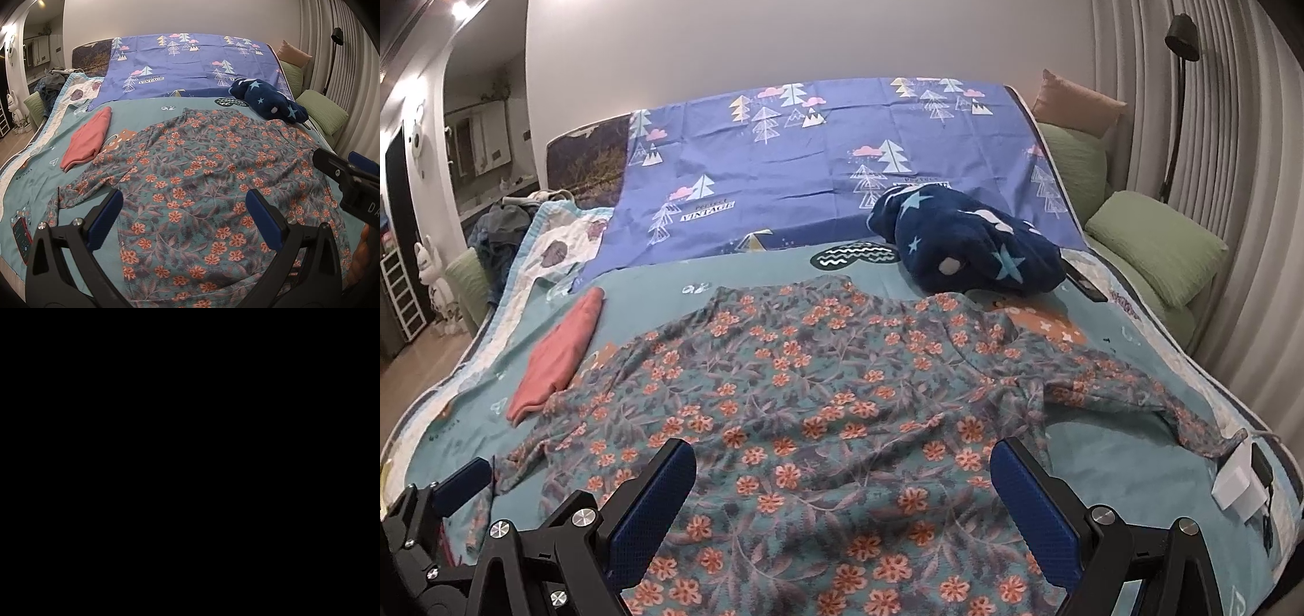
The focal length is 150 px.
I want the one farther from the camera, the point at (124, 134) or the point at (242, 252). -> The point at (124, 134)
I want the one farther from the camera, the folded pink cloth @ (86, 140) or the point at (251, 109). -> The point at (251, 109)
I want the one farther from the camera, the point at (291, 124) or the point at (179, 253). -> The point at (291, 124)
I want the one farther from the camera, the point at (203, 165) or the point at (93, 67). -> The point at (93, 67)
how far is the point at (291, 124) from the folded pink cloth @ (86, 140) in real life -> 743 mm
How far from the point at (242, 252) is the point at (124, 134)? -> 394 mm
